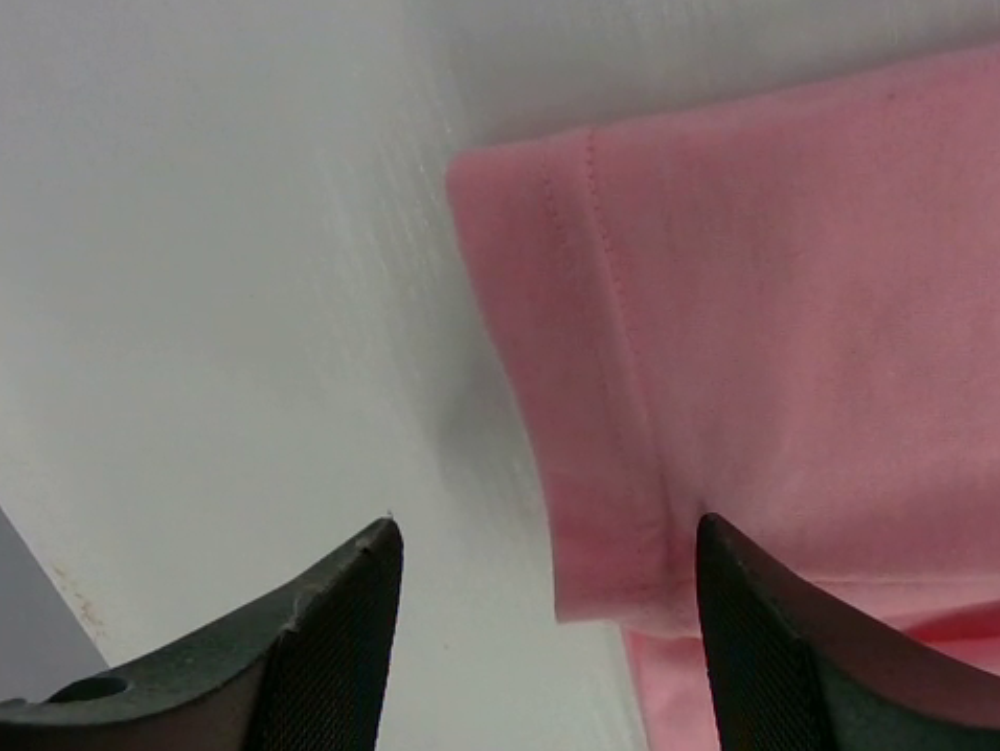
From the wrist camera, does the pink cloth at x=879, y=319 show up left or right of the gripper? -> Right
Guess how far the pink cloth is from the lens. A rough figure will do. -> 0.13 m
